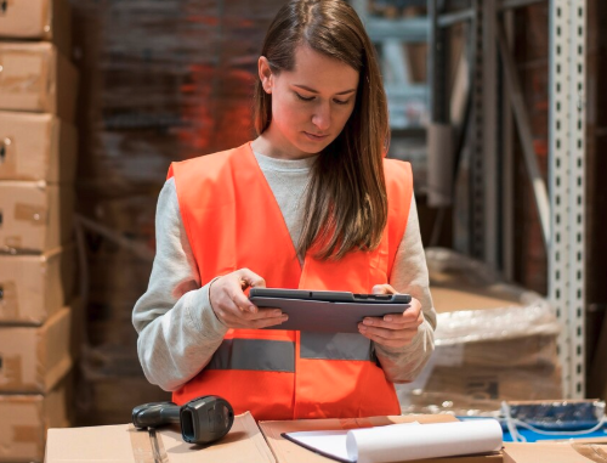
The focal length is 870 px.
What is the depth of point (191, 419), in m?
1.387
